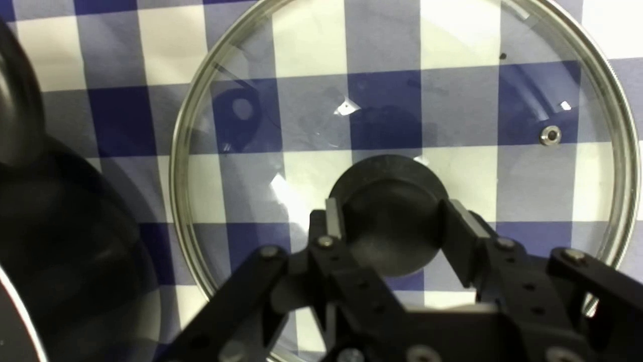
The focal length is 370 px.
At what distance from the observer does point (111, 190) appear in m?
0.215

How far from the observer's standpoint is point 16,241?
0.147 meters

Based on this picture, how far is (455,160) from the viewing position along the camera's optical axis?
20.6 cm

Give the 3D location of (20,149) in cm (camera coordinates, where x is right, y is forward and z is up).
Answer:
(-10.6, 13.1, 1.1)

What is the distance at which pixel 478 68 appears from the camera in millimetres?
195

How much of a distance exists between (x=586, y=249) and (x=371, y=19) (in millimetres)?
174

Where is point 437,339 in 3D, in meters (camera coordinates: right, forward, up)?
(0.025, 0.080, -0.035)

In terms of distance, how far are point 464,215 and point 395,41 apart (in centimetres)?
10.3

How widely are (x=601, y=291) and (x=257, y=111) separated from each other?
0.176 m

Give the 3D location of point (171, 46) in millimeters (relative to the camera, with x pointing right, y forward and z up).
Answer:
(-87, 215, 79)

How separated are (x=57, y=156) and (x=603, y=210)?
0.295 meters

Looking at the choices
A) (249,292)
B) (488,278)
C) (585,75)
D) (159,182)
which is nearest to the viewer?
(249,292)

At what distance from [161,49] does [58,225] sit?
0.112 meters

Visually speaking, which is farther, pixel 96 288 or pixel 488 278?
pixel 96 288

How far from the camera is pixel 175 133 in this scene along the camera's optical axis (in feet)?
0.696

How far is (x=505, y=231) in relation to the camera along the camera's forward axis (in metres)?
0.210

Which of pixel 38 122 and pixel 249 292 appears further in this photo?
pixel 38 122

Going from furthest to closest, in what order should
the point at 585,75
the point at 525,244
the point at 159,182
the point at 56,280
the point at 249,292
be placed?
the point at 159,182 → the point at 525,244 → the point at 585,75 → the point at 56,280 → the point at 249,292

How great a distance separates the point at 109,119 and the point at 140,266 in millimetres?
93

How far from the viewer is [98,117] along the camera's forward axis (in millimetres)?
229

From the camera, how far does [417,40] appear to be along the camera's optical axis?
197mm

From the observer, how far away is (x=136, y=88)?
223 millimetres
